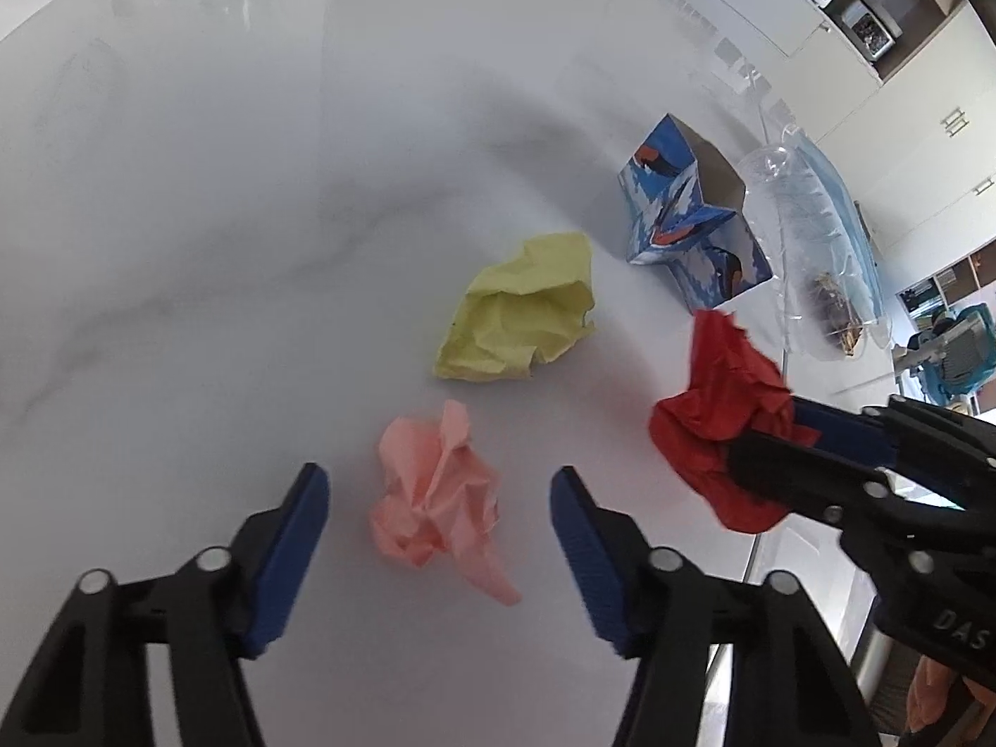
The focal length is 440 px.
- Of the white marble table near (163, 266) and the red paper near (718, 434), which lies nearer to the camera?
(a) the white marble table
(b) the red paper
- b
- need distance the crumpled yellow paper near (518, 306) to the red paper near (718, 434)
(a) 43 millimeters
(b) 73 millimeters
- b
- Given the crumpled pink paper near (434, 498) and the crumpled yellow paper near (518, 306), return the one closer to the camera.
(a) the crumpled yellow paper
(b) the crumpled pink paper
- b
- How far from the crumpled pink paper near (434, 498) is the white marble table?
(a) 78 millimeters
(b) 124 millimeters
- b
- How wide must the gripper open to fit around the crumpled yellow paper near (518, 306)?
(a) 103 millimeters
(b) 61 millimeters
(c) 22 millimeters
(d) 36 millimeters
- d
